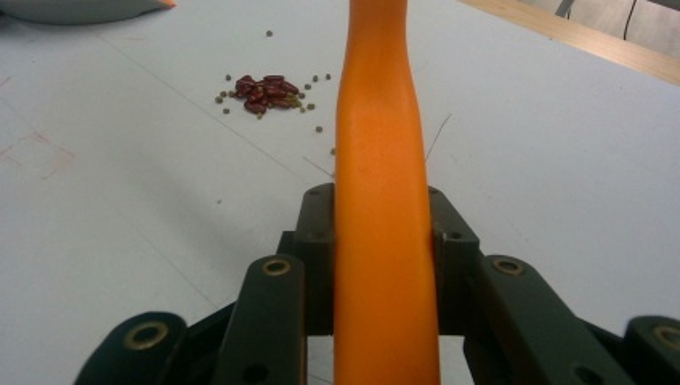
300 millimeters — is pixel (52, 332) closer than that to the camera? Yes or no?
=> Yes.
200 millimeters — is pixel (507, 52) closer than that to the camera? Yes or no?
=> No.
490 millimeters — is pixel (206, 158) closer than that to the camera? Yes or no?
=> Yes.
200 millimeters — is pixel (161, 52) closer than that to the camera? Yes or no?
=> No.
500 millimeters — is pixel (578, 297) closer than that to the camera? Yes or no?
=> Yes.
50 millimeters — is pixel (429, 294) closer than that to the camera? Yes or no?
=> No.
